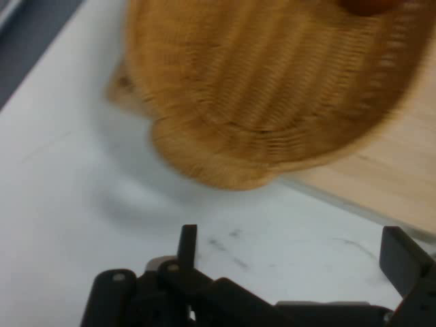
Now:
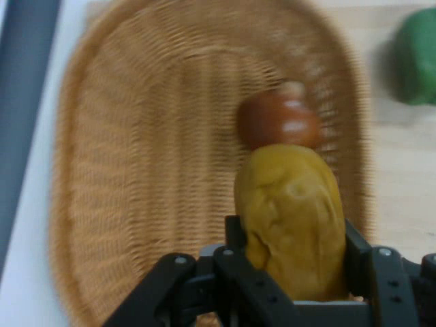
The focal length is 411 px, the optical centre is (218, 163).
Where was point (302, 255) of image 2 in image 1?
out of view
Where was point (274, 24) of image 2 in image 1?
out of view
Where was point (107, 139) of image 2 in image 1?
out of view
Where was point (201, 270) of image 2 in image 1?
on the gripper
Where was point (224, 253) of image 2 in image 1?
on the gripper
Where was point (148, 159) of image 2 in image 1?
out of view
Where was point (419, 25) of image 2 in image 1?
out of view
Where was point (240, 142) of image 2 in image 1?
out of view
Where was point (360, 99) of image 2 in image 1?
out of view
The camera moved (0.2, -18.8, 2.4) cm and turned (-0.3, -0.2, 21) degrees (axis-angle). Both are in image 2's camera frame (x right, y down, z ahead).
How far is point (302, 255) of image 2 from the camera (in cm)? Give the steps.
Match in image 1: out of view, so can't triangulate
Depth by eye ≈ 14.8 cm
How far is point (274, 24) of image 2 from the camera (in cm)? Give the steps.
Match in image 1: out of view, so can't triangulate
Depth by eye ≈ 39.2 cm
